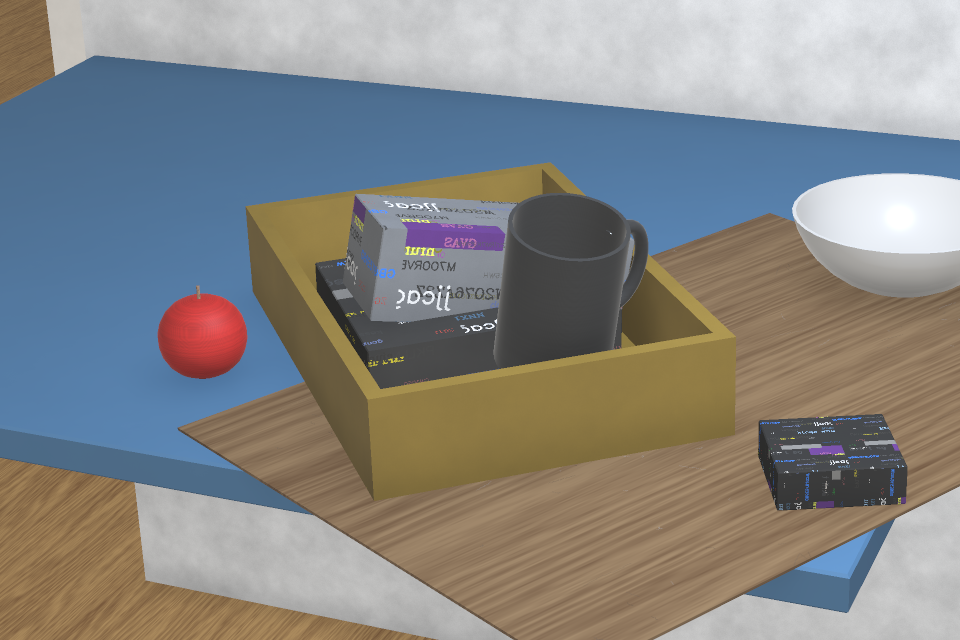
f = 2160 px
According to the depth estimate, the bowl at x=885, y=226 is 179 cm from the camera.
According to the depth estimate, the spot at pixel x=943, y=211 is 178 cm from the camera.
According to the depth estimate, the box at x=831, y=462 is 140 cm from the camera.
